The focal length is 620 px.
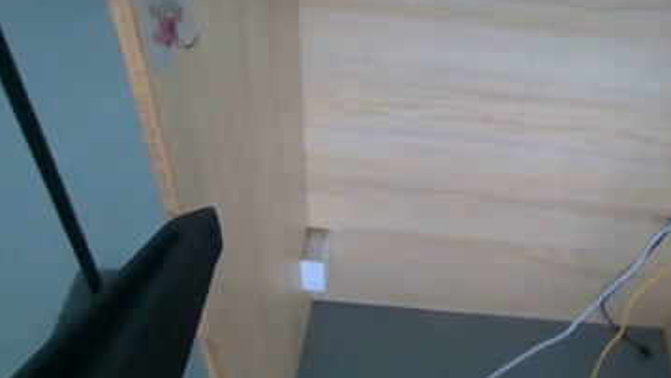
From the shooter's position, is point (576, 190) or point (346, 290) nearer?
point (576, 190)

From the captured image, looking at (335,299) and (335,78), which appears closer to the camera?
(335,78)

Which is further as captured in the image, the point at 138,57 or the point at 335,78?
the point at 335,78

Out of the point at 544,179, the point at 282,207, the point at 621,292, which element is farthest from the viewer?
the point at 621,292

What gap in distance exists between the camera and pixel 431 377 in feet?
3.63

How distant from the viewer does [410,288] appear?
46.54 inches

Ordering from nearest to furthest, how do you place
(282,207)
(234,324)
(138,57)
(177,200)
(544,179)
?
(138,57), (177,200), (234,324), (282,207), (544,179)

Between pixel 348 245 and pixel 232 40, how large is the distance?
0.61 metres

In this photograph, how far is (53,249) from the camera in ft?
4.34

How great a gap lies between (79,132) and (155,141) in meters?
1.27

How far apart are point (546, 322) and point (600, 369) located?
5.27 inches

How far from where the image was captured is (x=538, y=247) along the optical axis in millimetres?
1075

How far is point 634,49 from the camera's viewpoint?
32.62 inches

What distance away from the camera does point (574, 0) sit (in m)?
0.80

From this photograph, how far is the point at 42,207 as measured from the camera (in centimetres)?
140.3

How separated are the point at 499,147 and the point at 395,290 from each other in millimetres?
373

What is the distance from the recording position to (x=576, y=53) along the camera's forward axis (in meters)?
0.84

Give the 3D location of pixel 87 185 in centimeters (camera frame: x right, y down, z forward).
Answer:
(-53.7, 0.0, 149.8)

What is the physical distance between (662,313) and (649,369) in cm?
11.3

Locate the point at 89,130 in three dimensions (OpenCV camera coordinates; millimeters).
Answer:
(-569, -128, 1615)

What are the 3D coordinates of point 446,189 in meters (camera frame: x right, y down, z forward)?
(0.182, 0.003, 1.020)

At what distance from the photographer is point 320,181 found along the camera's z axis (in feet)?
3.41

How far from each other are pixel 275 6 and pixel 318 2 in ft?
0.48
